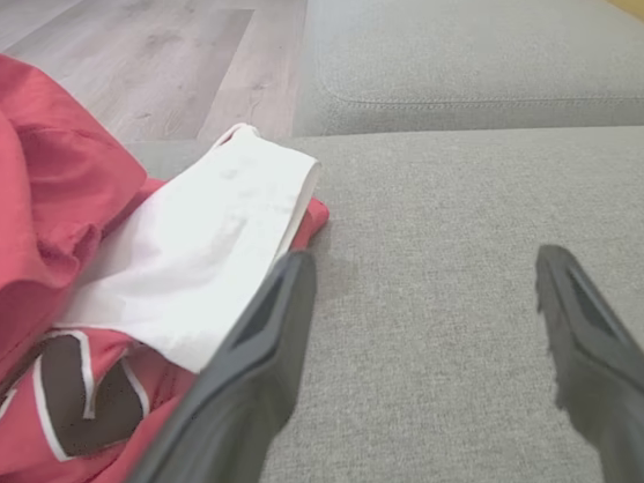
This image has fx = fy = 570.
Q: Give the depth of the spot at (x=589, y=173) relative to the camera. Report lengths in cm. Answer in a sentence.
A: It's 36.5 centimeters away.
Q: The spot at (x=239, y=365): more than 4 centimeters from the lens or not?
A: yes
Q: Pick the farther one: the spot at (x=445, y=72) or the spot at (x=360, y=396). Answer in a sentence.
A: The spot at (x=445, y=72) is farther.
Q: Looking at this photo, is the spot at (x=263, y=20) farther from the camera than the spot at (x=41, y=132)?
A: yes
Q: Let me know the depth of the spot at (x=83, y=321). Report lengths in cm. Tell me briefly.
A: About 22.8 centimeters.
Q: So how far is the spot at (x=263, y=20) from the spot at (x=83, y=321)? Report lengths in cm. Tell me briefly.
A: About 217.6 centimeters.
Q: Distance between the spot at (x=445, y=72) and the spot at (x=41, y=132) please
Report lengths in cm. Tell me briefly.
A: Around 48.7 centimeters.
Q: Kindly provide the distance between the spot at (x=360, y=396) and the spot at (x=239, y=365). Report lengths in cm. Tell me briefly.
A: Around 16.1 centimeters.
